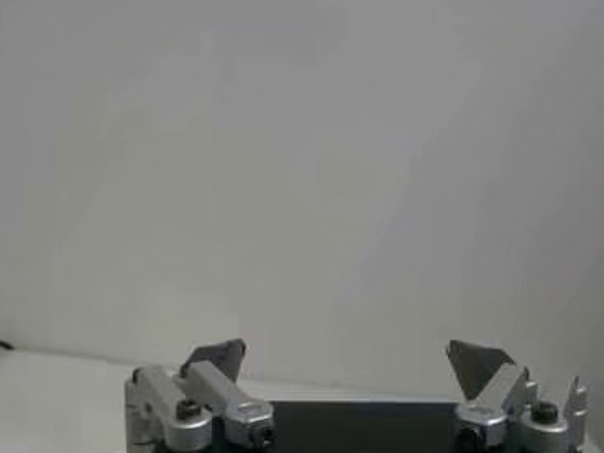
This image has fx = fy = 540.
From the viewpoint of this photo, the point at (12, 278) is 64.1cm away.
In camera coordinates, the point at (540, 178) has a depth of 53.4cm.
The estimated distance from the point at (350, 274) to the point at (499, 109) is 22.9cm.
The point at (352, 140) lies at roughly 55.4cm from the camera.
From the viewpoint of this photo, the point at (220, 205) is 58.7cm away.
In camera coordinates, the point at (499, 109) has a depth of 52.8cm.
